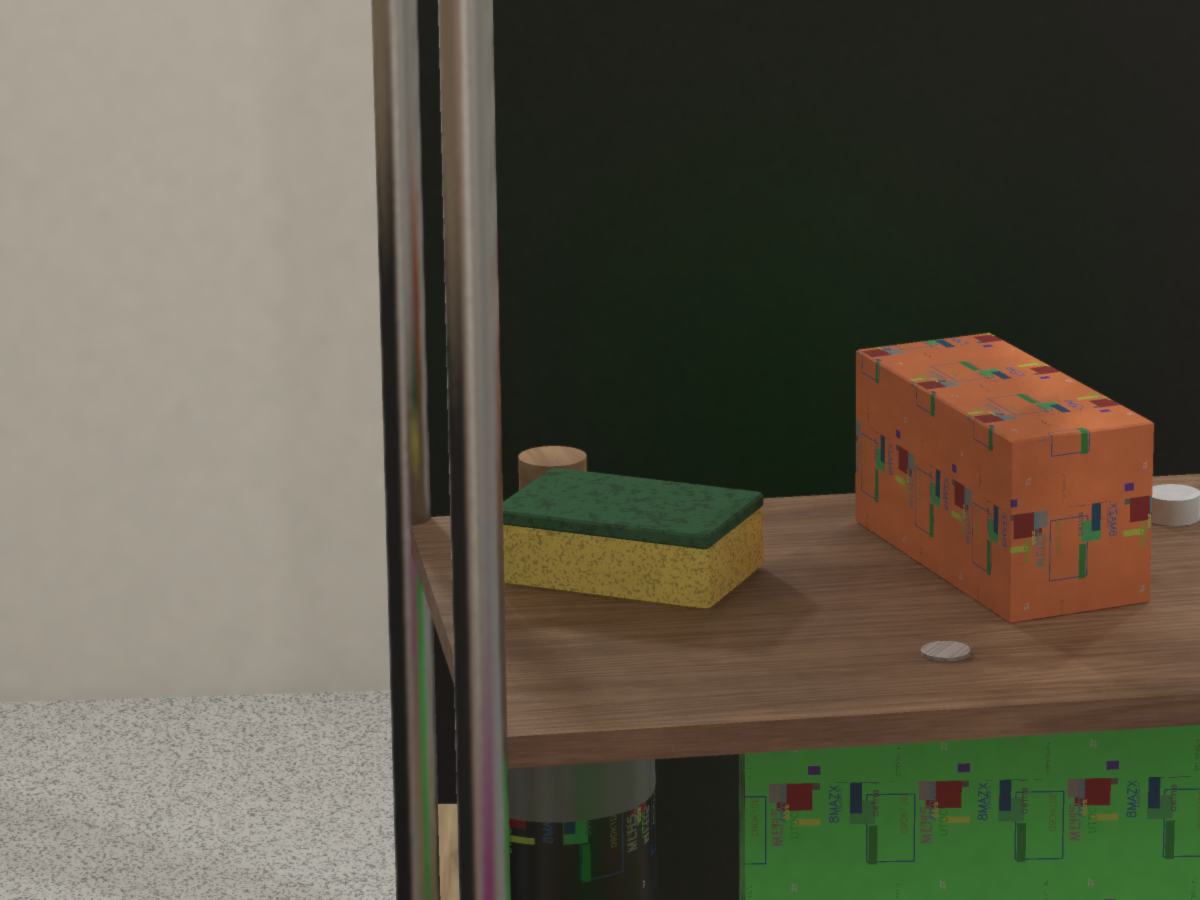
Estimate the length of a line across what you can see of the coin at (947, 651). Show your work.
True size: about 1.9 cm
Edges: (921, 651), (970, 651)
Size in pixels = 970 - 921 = 49 px
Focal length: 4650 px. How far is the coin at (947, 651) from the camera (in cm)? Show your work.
Depth = focal length * true size / size in pixels = 4650 * 1.9 / 49 = 180.3 cm
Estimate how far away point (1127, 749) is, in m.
1.809
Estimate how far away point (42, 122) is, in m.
4.871
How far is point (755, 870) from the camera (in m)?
1.822
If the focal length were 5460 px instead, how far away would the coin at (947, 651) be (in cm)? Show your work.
Depth = focal length * true size / size in pixels = 5460 * 1.9 / 49 = 211.7 cm
